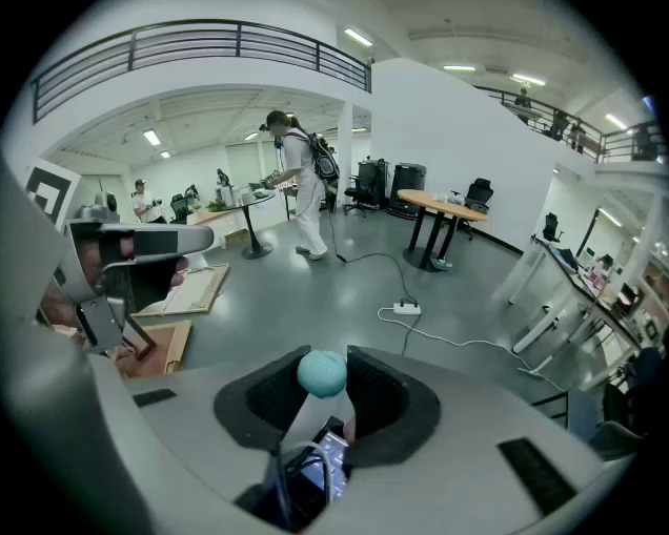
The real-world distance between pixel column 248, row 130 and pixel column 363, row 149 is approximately 4.2 m.
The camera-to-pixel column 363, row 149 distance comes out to 5.1 m.
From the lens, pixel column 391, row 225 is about 2.6 m away.
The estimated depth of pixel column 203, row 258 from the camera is 1.9 m.
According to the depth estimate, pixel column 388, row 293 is 1.4 m from the camera.
